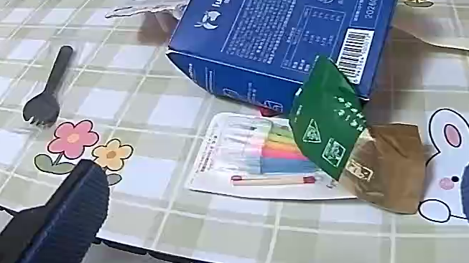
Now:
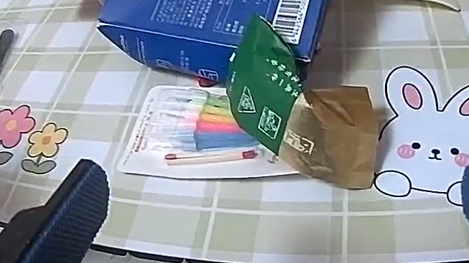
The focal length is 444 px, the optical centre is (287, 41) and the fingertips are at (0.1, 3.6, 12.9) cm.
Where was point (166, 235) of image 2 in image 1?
[231, 247]
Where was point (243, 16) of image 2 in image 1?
[310, 56]
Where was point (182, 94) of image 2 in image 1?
[246, 122]
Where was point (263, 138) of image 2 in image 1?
[326, 166]
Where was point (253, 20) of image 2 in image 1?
[320, 60]
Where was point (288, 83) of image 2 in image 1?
[354, 118]
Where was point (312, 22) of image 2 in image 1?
[372, 65]
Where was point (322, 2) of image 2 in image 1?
[381, 48]
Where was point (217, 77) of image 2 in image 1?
[281, 109]
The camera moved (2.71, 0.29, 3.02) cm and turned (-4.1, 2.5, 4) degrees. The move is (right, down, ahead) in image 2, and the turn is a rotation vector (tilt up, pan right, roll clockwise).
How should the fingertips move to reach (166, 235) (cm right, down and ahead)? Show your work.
Same point in image 1: (231, 247)
Lens distortion: too large to triangulate
Depth by eye ≈ 19.9 cm
Right of the camera ≈ -6.0 cm
Down from the camera ≈ 9.7 cm
From the fingertips = (right, down, depth) - fingertips = (-6.0, 9.7, 19.9) - (0.1, 3.6, 12.9) = (-6.1, 6.1, 7.0) cm
Would the fingertips close on that exact spot? no
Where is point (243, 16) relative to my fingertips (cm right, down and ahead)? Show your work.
Same point in image 1: (310, 56)
Lens distortion: small
Without the rotation = (310, 56) rotated by (4.1, -2.5, -4) degrees = (290, 23)
Shift in x = 290 - 243 = 47 px
Pixels from centre = 290 - 287 = 3 px
Depth = (focal length * move right - pixels from centre * move ahead) / shift = (444 * 2.71 - 3 * 3.02) / 47 = (1203.24 - 9.06) / 47 = 1194.18 / 47 = 25.4 cm
Right of the camera = (x - centre x) * depth / focal length = (243 - 287) * 25.4 / 444 = -2.5 cm
Down from the camera = (y - centre y) * depth / focal length = (16 - 41) * 25.4 / 444 = -1.4 cm
From the fingertips = (right, down, depth) - fingertips = (-2.5, -1.4, 25.4) - (0.1, 3.6, 12.9) = (-2.6, -5.0, 12.5) cm
Would the fingertips close on that exact spot? no
